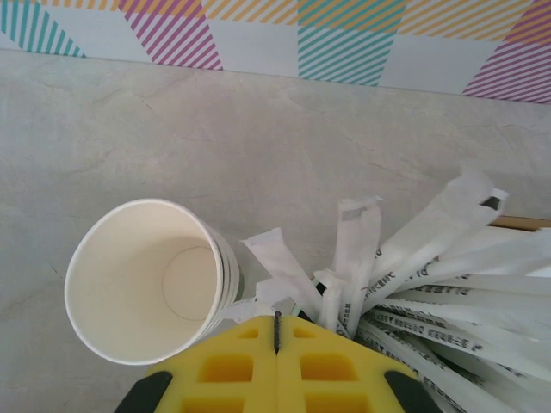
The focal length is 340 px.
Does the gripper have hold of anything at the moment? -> It doesn't appear to be holding anything, though its tips are right by some paper-wrapped items.
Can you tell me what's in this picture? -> A yellow gripper hovers over a grey surface with a stack of white paper cups on the left, a bunch of printed white paper-wrapped sticks on the right, and a colourful striped pattern along the top.
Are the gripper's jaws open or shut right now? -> The yellow jaws look closed, meeting in the middle.
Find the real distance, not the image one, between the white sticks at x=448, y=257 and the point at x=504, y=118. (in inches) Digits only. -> 10.7
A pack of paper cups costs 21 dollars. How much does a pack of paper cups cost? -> 21 dollars
